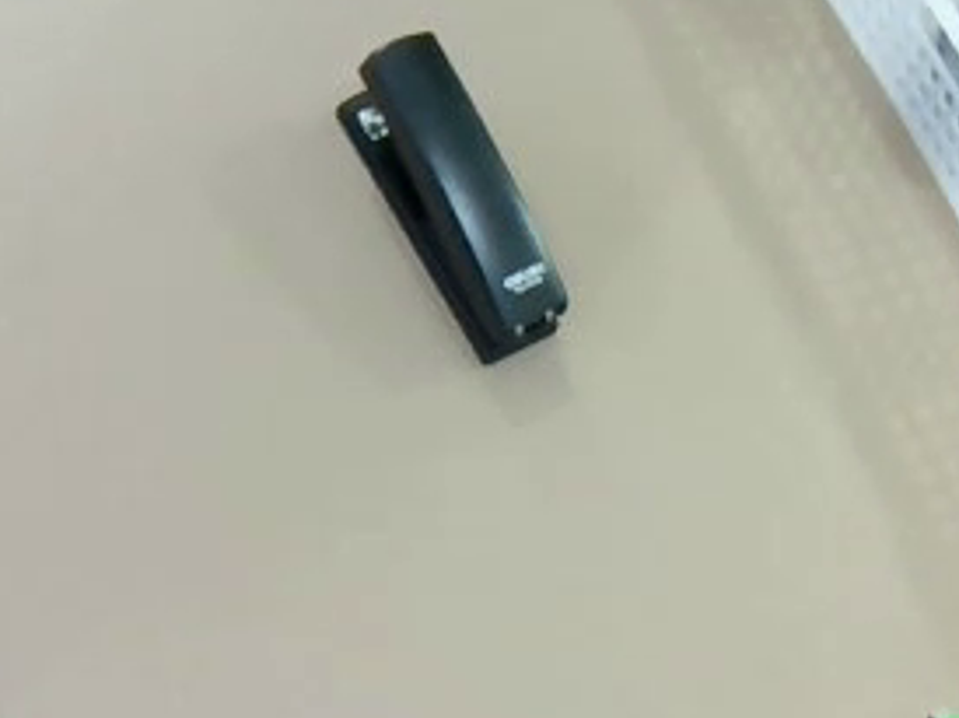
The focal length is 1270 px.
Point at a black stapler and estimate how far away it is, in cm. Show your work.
Position in the image: (418, 134)
Opposite edges: (372, 52), (532, 340)
Apparent size = sqrt((532 - 372)**2 + (340 - 52)**2) = 329 px
Real size ~ 11.8 cm
Distance = focal length * real size / apparent size = 1270 * 11.8 / 329 = 45.6 cm
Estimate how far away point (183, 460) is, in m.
0.438
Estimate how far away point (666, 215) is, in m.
0.503
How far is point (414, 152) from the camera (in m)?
0.437
